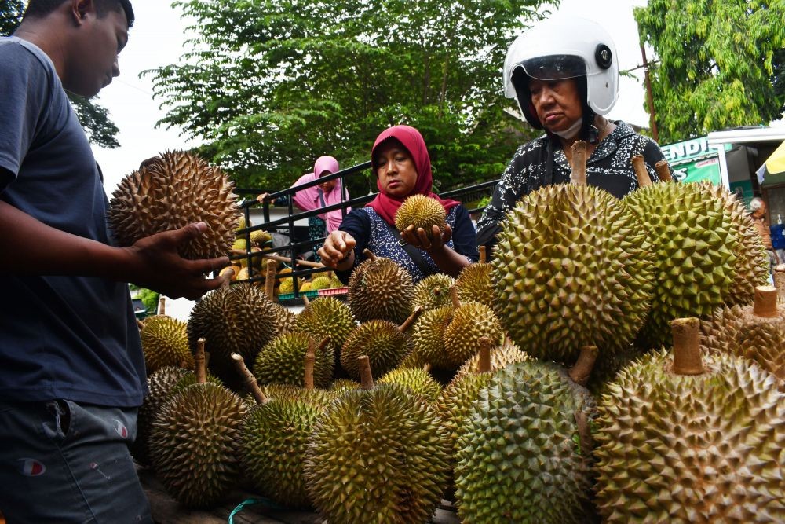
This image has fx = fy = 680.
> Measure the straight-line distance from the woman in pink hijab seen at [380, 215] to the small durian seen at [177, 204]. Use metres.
~1.098 metres
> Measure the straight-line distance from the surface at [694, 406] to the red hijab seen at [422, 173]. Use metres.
~1.503 metres
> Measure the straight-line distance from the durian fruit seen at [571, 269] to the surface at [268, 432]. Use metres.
~0.575 metres
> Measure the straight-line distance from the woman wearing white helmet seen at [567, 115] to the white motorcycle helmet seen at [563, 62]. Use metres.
~0.120 metres
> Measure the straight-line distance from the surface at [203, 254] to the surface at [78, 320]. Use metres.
~0.233 metres
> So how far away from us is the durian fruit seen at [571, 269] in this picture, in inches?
~36.0 inches
